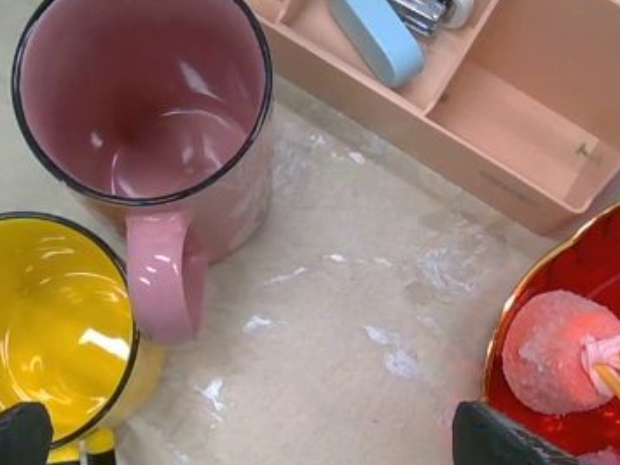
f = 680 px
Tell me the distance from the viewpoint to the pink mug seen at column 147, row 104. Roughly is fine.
Approx. 317 mm.
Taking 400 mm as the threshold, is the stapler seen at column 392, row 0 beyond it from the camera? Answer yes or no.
No.
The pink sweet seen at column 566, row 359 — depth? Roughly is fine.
Approx. 293 mm.
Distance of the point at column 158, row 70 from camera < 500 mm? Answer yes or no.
Yes.
